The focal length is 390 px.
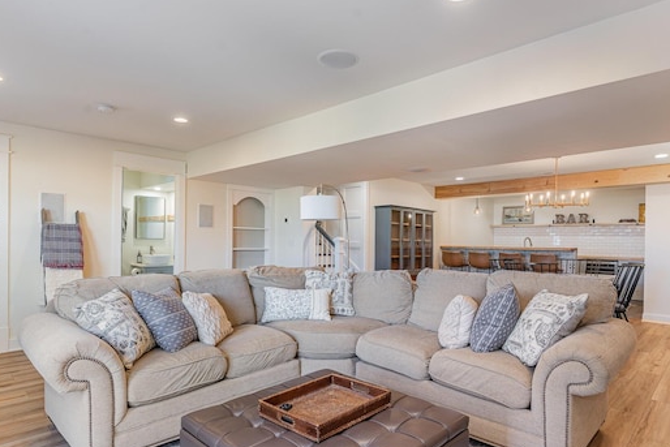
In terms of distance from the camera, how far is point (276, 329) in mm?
3081

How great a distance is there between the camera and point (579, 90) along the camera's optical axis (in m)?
2.21

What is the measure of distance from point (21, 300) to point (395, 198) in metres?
5.51

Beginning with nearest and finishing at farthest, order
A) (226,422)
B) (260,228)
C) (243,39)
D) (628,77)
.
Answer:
(226,422) < (628,77) < (243,39) < (260,228)

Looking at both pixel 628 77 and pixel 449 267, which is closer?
pixel 628 77

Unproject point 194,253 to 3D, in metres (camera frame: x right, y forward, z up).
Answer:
(-1.96, 5.48, -0.43)

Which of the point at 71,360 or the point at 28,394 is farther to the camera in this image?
the point at 28,394

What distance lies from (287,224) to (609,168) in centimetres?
491

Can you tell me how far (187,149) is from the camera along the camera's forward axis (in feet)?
17.5

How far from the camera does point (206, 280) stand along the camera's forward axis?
3170 mm

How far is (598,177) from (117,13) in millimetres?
6508

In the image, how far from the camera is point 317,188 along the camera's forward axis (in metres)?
6.41

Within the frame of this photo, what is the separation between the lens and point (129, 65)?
278 cm

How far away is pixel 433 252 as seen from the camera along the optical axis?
25.8ft

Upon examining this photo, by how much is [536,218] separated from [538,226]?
0.29m

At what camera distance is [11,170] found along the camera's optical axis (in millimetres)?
4256

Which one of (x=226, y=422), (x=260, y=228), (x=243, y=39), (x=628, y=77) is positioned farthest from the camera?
(x=260, y=228)

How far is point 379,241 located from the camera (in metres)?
6.73

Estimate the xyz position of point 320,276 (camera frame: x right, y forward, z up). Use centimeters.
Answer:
(-14, 359, -50)

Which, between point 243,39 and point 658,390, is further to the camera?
point 658,390

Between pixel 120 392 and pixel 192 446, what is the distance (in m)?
0.61

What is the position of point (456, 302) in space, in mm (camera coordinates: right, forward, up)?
(846, 2693, -556)

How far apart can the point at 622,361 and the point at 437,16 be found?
6.82 feet
